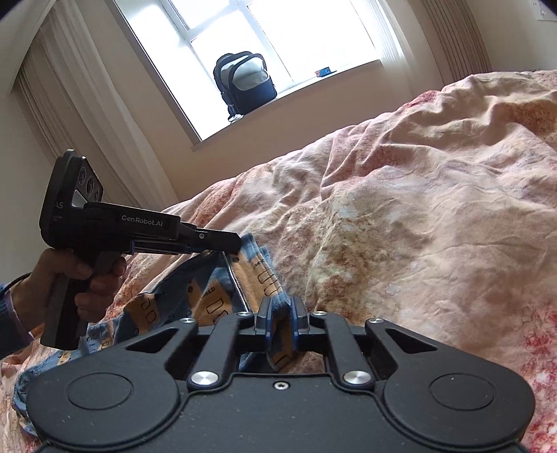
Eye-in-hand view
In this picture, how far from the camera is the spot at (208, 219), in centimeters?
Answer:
The camera is 37.6 centimeters from the spot at (208, 219).
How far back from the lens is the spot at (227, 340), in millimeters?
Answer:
Around 74 millimeters.
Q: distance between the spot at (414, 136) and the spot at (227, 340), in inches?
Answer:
The distance is about 10.4 inches.
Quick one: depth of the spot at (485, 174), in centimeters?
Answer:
15.3 centimeters.
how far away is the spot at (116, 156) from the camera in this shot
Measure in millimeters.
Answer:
It's roughly 1570 millimeters from the lens.
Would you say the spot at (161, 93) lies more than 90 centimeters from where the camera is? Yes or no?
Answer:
Yes.
